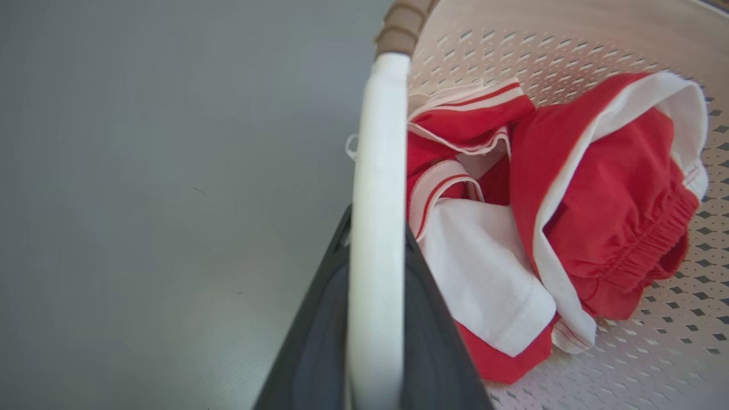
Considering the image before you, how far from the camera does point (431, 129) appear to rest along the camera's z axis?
15.4 cm

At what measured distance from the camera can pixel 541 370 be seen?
178 millimetres
